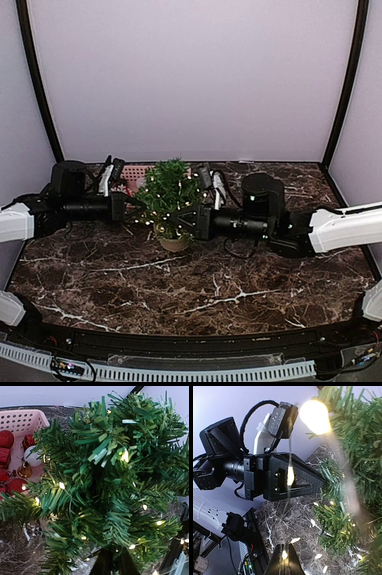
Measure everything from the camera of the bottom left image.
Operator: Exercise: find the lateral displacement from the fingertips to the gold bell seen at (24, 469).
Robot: Probably 18.8 cm to the left.
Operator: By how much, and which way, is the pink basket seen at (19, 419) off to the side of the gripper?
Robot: Estimate: 22.5 cm to the left.
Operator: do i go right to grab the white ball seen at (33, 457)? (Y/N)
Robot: N.
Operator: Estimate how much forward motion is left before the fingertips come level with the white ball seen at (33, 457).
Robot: Estimated 19.5 cm.
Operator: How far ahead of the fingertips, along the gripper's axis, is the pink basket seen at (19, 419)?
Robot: That'd be 22.9 cm.
